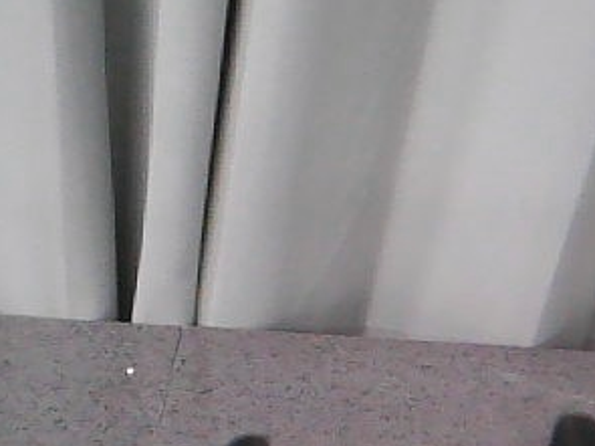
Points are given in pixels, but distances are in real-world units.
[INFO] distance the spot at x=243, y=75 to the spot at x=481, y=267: 21.3 centimeters
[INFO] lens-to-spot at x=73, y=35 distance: 57.1 centimeters
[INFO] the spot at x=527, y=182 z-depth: 62.5 centimeters
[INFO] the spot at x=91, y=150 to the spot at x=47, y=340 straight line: 13.3 centimeters
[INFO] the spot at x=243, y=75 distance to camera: 58.3 centimeters
